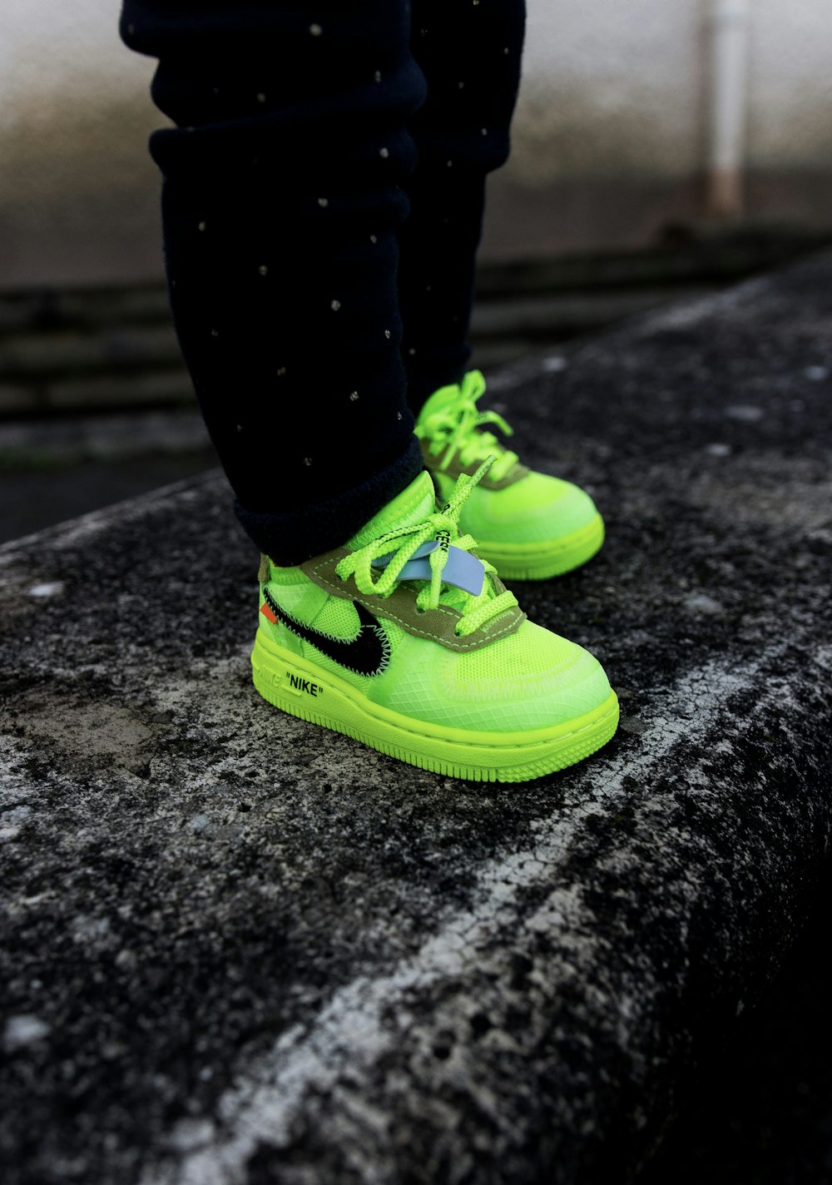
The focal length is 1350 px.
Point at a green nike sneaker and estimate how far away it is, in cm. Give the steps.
Pixel: (426, 651)
Opposite edges: (262, 569), (607, 740)
Size in the image = √((607 − 262)² + (740 − 569)²) = 385 px
Physical size ≈ 14.7 cm
Depth = focal length × physical size ÷ size in the image = 1350 × 14.7 ÷ 385 = 51.5 cm
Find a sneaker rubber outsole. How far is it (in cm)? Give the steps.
Pixel: (426, 736)
Opposite edges: (255, 686), (589, 754)
Size in the image = √((589 − 255)² + (754 − 686)²) = 341 px
Physical size ≈ 12.8 cm
Depth = focal length × physical size ÷ size in the image = 1350 × 12.8 ÷ 341 = 50.7 cm
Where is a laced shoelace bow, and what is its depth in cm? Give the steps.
Pixel: (438, 562)
Opposite edges: (345, 557), (516, 597)
Size in the image = √((516 − 345)² + (597 − 557)²) = 176 px
Physical size ≈ 6.7 cm
Depth = focal length × physical size ÷ size in the image = 1350 × 6.7 ÷ 176 = 51.4 cm
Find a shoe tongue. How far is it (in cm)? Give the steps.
Pixel: (399, 511)
Opposite edges: (349, 547), (433, 486)
Size in the image = √((433 − 349)² + (547 − 486)²) = 104 px
Physical size ≈ 4.0 cm
Depth = focal length × physical size ÷ size in the image = 1350 × 4.0 ÷ 104 = 51.9 cm
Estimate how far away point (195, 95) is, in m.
0.46
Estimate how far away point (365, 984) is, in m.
0.42
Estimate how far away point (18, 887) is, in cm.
45.7
